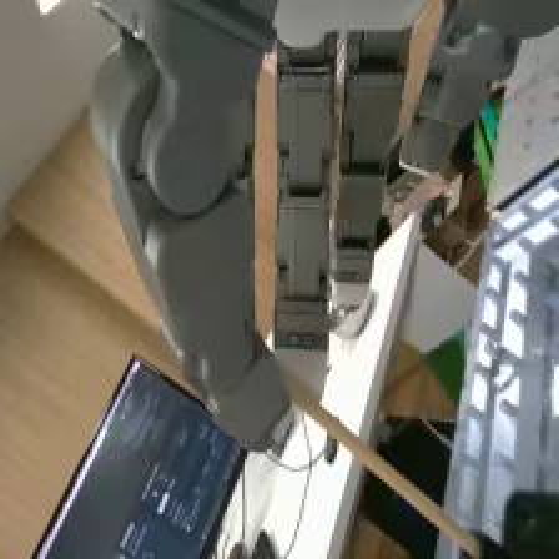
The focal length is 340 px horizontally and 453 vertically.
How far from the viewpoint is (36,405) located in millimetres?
2194

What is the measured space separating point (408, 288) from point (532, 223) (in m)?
0.402

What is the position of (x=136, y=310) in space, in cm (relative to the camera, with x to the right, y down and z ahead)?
(-106.3, 17.7, 246.5)

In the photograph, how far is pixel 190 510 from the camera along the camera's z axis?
75.4cm

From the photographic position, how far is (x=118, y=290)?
2485 millimetres

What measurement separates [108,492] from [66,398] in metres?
1.848

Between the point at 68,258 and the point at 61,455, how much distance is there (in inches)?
40.37

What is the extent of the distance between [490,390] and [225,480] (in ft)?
2.221

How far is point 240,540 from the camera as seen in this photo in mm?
816

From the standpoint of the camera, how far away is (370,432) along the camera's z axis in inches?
20.98

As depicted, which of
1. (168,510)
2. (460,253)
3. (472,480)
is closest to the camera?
(472,480)

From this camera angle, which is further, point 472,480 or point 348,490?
point 348,490

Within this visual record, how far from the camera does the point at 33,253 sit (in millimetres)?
2459

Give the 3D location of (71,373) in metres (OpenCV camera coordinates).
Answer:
(-1.436, 0.484, 2.298)

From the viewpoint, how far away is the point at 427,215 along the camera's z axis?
2101mm

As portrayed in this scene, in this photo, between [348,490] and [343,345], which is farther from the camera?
[343,345]

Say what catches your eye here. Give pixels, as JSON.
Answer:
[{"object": "chopstick", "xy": [373, 465]}]

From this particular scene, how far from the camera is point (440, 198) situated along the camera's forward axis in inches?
80.94
